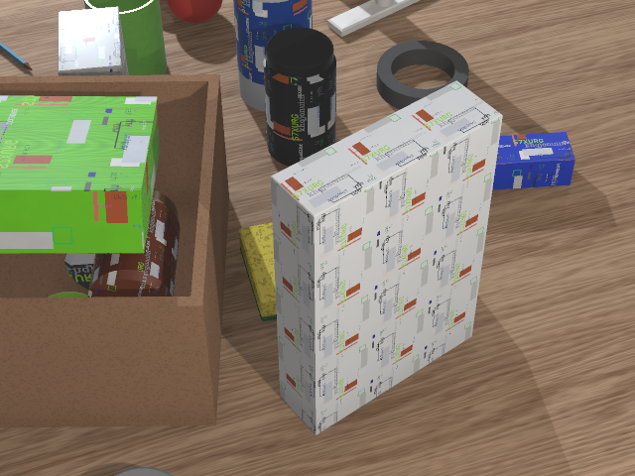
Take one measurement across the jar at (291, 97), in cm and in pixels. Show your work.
Actual span ≈ 7.5 cm
Endpoints: (265, 97), (335, 97)
Span in pixels = 335 − 265 = 70 px
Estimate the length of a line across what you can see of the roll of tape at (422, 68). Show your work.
Actual span ≈ 11.1 cm
Endpoints: (377, 84), (461, 56)
Span in pixels = √((461 − 377)² + (84 − 56)²) = 89 px
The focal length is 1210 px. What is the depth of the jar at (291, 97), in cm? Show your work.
Distance from the camera = focal length × actual span / span in pixels = 1210 × 7.5 / 70 = 129.6 cm
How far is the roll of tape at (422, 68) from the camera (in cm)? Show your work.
Distance from the camera = focal length × actual span / span in pixels = 1210 × 11.1 / 89 = 150.9 cm
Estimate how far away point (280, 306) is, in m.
1.03
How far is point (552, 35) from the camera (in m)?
1.52
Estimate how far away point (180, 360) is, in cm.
104.1
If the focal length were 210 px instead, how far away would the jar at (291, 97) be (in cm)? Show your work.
Distance from the camera = focal length × actual span / span in pixels = 210 × 7.5 / 70 = 22.5 cm
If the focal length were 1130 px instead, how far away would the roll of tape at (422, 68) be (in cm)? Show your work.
Distance from the camera = focal length × actual span / span in pixels = 1130 × 11.1 / 89 = 140.9 cm
